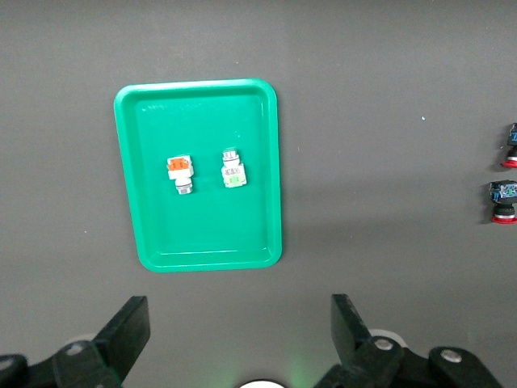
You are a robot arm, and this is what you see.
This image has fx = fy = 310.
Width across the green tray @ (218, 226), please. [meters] 0.262
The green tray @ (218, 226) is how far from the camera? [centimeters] 58.8
